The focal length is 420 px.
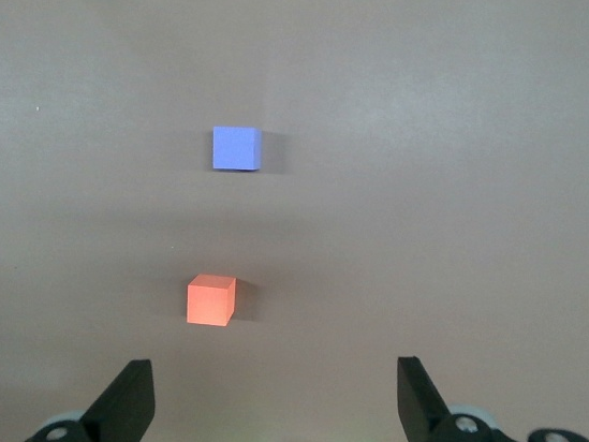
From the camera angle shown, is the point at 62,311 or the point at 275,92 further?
the point at 62,311

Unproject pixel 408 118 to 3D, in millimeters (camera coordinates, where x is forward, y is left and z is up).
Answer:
(621, -172, 155)

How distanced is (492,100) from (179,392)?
70.4 cm

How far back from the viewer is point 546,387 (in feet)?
2.200

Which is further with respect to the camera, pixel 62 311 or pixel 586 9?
pixel 62 311

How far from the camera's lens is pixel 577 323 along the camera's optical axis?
0.648 meters

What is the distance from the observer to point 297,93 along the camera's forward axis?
0.631m

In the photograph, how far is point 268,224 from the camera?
67.0 cm

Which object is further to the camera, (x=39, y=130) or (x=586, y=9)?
(x=39, y=130)

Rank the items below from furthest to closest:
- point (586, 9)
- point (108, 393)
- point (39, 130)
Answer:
point (39, 130)
point (586, 9)
point (108, 393)

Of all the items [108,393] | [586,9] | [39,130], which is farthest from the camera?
[39,130]

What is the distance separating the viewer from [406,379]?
139 millimetres

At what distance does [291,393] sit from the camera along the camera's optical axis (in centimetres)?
71.6

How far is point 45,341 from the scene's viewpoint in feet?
2.446

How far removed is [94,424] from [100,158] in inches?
25.23

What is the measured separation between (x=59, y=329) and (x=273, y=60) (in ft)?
1.937

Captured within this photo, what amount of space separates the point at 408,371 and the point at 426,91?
0.557 m

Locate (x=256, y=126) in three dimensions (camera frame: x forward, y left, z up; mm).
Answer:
(645, 58, 148)

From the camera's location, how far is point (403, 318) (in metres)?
0.675

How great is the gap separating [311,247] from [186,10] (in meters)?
0.413

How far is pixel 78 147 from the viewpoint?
680 mm

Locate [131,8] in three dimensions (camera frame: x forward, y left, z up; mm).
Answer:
(634, 251, 328)

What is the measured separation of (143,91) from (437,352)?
2.078 feet
